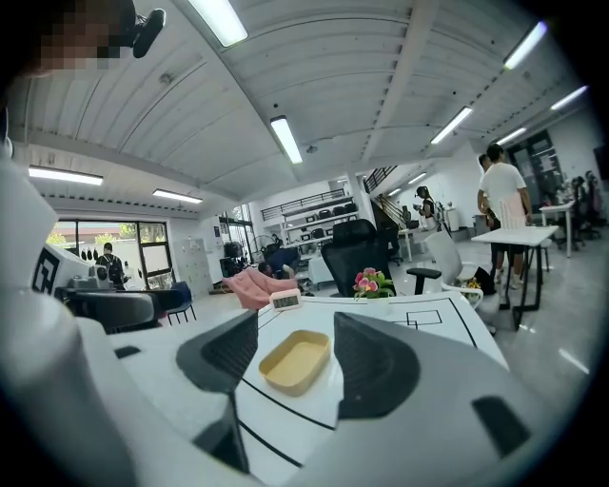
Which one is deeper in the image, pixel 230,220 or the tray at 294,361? Pixel 230,220
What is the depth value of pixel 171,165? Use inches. 71.5 in
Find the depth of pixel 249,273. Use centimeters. 185.0 cm
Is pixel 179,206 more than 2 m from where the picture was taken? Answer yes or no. Yes
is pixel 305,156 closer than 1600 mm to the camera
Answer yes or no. No
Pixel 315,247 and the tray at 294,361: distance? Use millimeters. 4191 mm
